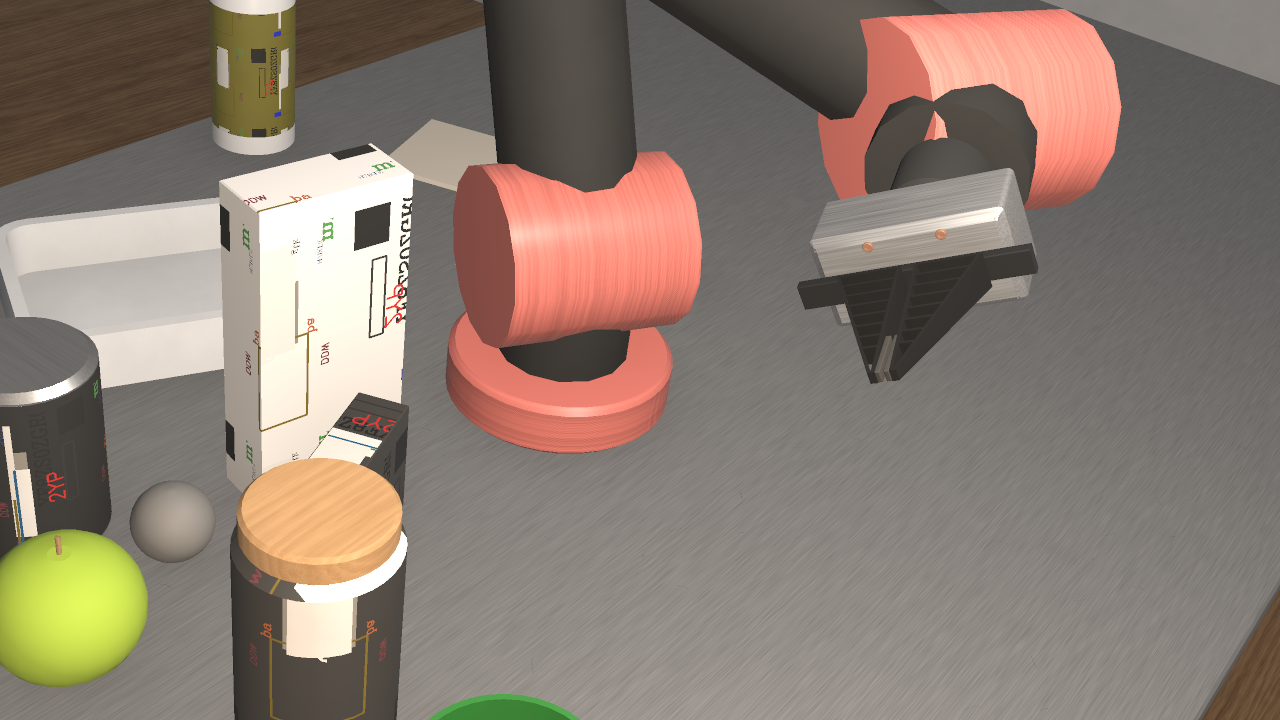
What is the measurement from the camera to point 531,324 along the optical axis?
2.799 feet

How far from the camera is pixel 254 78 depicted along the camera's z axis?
1.124m

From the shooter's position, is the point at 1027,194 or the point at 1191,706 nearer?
the point at 1027,194

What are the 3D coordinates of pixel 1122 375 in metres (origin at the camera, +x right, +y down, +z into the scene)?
(0.344, 0.011, 1.064)

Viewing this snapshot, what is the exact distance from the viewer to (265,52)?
3.660 ft

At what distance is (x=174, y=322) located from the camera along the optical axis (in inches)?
35.22

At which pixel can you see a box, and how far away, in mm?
(310,300), 766 mm

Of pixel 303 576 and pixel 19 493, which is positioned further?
pixel 19 493

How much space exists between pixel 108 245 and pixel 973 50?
58.4 cm

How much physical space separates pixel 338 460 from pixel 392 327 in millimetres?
181

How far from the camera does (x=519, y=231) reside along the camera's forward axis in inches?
32.64

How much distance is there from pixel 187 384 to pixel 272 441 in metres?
0.139

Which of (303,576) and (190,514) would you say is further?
(190,514)

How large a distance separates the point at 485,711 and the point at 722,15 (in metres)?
0.393

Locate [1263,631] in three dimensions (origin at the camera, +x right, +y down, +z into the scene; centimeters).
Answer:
(86.1, 37.5, 205.9)

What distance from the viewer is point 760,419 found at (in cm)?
96.0

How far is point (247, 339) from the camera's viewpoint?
2.521 feet

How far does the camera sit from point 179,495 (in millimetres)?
764
